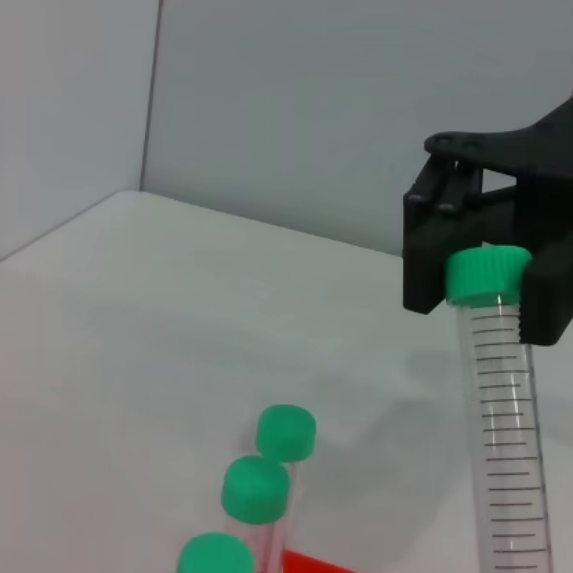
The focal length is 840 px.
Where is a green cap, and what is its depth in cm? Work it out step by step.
Position in the image: (258, 481)
Edge pixels: (249, 522), (262, 457)
Span in the image = sqrt((262 - 249)**2 + (522 - 457)**2) = 66 px
True span ~ 2.1 cm
Distance from the camera = focal length * true span / span in the image = 840 * 2.1 / 66 = 26.7 cm
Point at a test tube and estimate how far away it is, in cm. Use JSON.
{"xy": [286, 430], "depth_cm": 28.9}
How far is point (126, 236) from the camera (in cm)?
71.1
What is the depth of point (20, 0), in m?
0.541
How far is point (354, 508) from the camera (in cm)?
44.0
